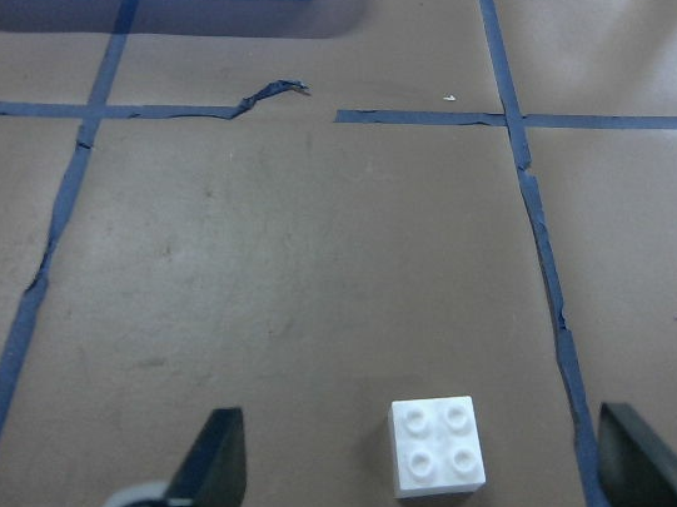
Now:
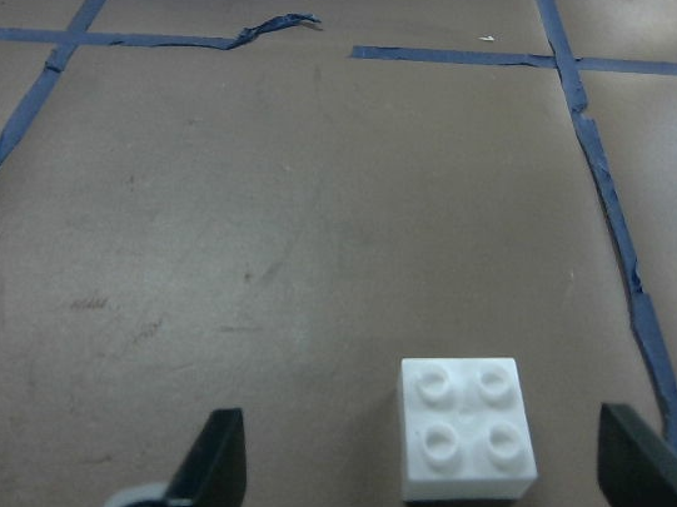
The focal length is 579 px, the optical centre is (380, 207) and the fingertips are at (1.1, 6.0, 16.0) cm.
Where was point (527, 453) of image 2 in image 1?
[479, 466]
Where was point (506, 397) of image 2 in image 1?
[465, 427]
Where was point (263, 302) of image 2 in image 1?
[284, 353]
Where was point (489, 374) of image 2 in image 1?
[453, 410]
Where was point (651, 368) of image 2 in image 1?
[569, 391]
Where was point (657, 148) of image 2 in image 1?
[584, 201]
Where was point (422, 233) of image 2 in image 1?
[400, 287]
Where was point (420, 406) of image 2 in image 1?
[406, 437]
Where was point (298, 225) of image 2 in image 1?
[305, 286]
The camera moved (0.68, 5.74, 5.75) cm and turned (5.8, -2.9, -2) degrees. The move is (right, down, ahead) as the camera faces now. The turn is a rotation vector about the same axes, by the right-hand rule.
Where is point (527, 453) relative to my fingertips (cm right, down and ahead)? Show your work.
Same point in image 1: (479, 466)
Lens distortion: small
Corrected for the turn = (479, 466) rotated by (-5.8, 2.9, 2) degrees = (505, 547)
Shift in y = 547 − 453 = 94 px
Pixels from centre = 547 − 207 = 340 px
Depth = (focal length × move down − pixels from centre × move ahead) / shift = (579 × 5.74 − 340 × 5.75) / 94 = (3323.46 − 1955) / 94 = 1368.46 / 94 = 14.6 cm
Right of the camera = (x − centre x) × depth / focal length = (527 − 380) × 14.6 / 579 = 3.7 cm
Down from the camera = (y − centre y) × depth / focal length = (453 − 207) × 14.6 / 579 = 6.2 cm
From the fingertips = (right, down, depth) − fingertips = (3.7, 6.2, 14.6) − (1.1, 6.0, 16.0) = (2.6, 0.2, -1.4) cm
Between the fingers? maybe
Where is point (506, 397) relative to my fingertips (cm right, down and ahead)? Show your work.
Same point in image 1: (465, 427)
Lens distortion: small
Corrected for the turn = (465, 427) rotated by (-5.8, 2.9, 2) degrees = (491, 503)
Shift in y = 503 − 397 = 106 px
Pixels from centre = 503 − 207 = 296 px
Depth = (focal length × move down − pixels from centre × move ahead) / shift = (579 × 5.74 − 296 × 5.75) / 106 = (3323.46 − 1702) / 106 = 1621.46 / 106 = 15.3 cm
Right of the camera = (x − centre x) × depth / focal length = (506 − 380) × 15.3 / 579 = 3.3 cm
Down from the camera = (y − centre y) × depth / focal length = (397 − 207) × 15.3 / 579 = 5.0 cm
From the fingertips = (right, down, depth) − fingertips = (3.3, 5.0, 15.3) − (1.1, 6.0, 16.0) = (2.2, -1.0, -0.7) cm
Between the fingers? maybe
